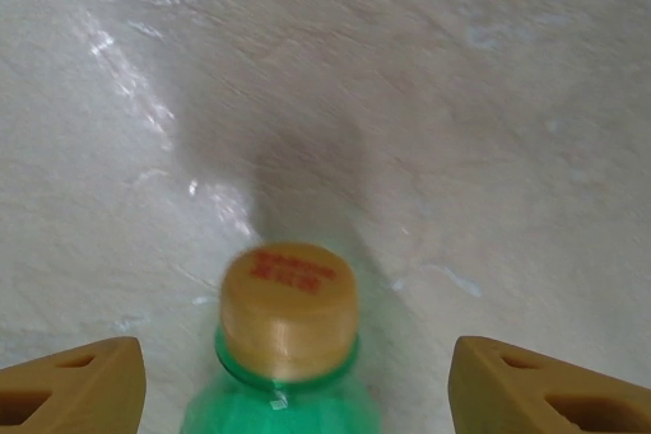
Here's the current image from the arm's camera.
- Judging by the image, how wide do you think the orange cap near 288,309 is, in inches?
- It measures about 1.1 inches.
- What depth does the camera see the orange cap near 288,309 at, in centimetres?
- Looks like 9.9 centimetres.
